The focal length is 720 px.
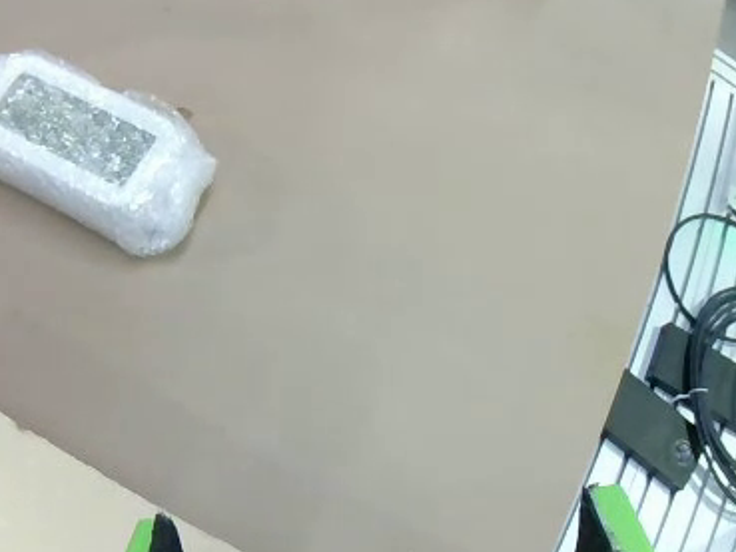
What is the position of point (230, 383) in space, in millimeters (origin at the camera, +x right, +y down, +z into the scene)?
(-84, 65, 430)

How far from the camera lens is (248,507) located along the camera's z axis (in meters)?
0.406

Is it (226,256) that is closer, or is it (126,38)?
(226,256)

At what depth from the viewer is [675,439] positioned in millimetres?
612

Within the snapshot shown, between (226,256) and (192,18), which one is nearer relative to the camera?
(226,256)

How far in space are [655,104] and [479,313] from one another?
262 mm

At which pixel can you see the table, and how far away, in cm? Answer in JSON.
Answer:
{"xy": [463, 168], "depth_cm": 51.4}

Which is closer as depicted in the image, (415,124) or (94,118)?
(94,118)

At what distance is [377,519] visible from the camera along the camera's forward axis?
1.372 ft

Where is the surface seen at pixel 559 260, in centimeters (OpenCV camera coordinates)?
(13.6, -1.2, 50.2)

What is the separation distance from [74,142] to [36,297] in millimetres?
102

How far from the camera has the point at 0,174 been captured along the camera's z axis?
0.424 m

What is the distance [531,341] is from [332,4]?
30.1 cm

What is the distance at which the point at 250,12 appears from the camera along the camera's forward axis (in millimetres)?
530

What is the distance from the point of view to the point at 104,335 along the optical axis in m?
0.426

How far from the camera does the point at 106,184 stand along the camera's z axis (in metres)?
0.406

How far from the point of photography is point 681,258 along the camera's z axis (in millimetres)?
706

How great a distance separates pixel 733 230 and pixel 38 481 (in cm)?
72.0
